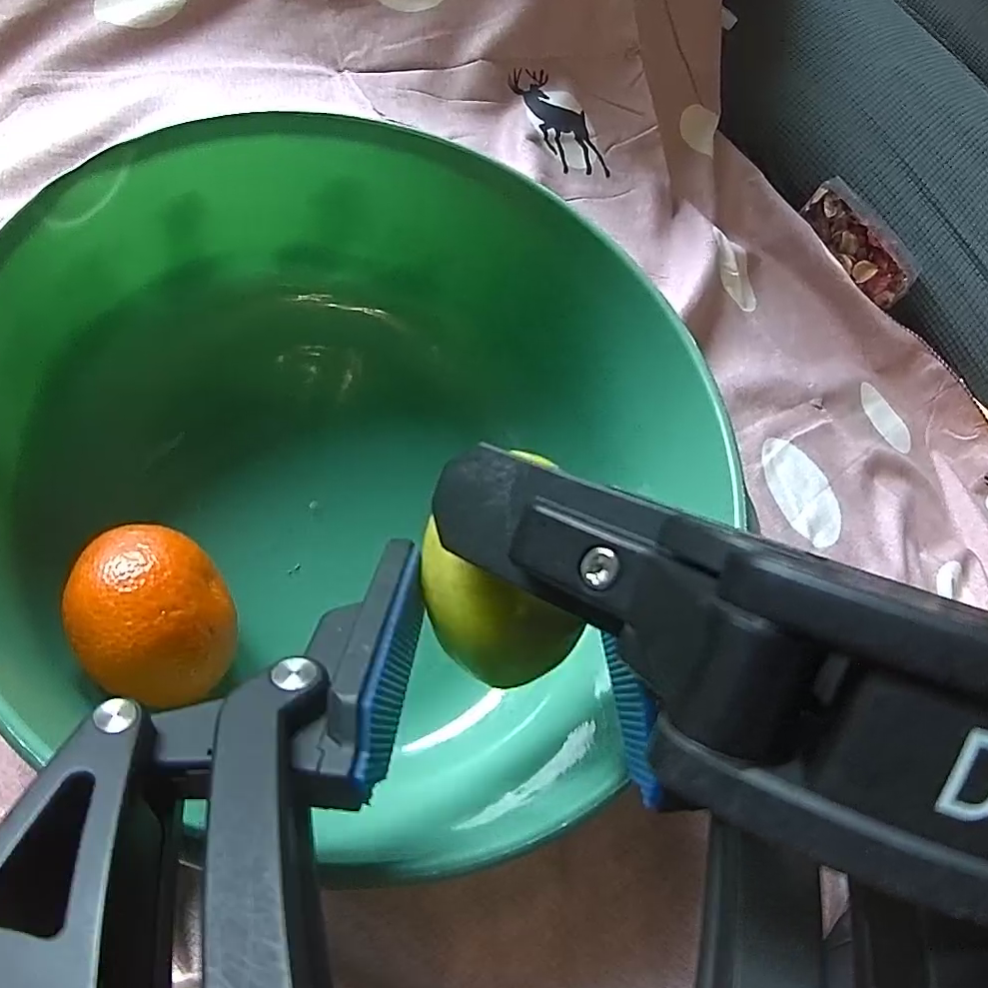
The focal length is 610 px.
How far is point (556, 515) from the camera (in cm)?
8.1
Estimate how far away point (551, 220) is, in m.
0.20
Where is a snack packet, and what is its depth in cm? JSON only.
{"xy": [859, 243], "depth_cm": 46.6}
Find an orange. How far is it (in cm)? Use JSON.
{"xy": [150, 617], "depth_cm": 10.8}
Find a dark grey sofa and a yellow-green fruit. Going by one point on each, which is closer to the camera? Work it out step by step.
Dark grey sofa: pixel (969, 153), depth ≈ 47.5 cm
Yellow-green fruit: pixel (490, 642), depth ≈ 9.9 cm
Compare the depths: 9.9 < 47.5
Closer to the camera: yellow-green fruit
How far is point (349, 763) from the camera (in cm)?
6.4
